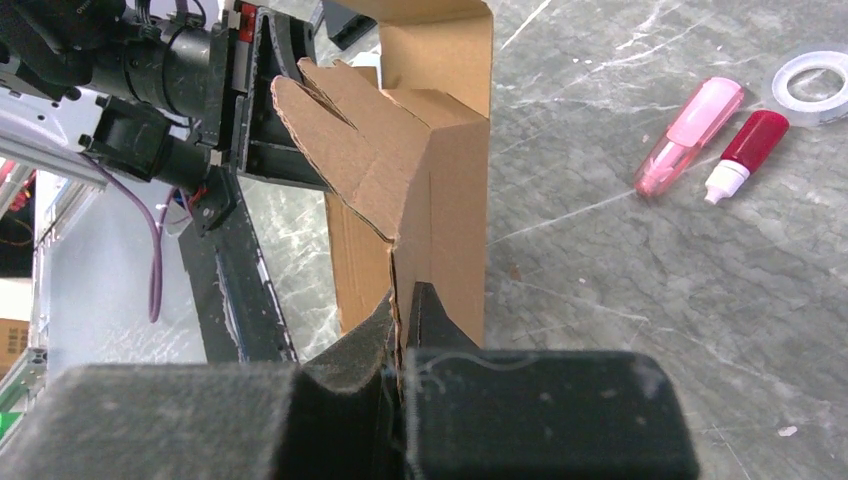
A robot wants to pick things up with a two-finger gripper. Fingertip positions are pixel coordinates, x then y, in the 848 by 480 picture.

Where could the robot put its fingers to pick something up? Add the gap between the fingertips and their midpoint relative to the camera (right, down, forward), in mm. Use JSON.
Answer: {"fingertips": [[682, 195], [809, 125]], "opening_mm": 74, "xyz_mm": [188, -46, 259]}

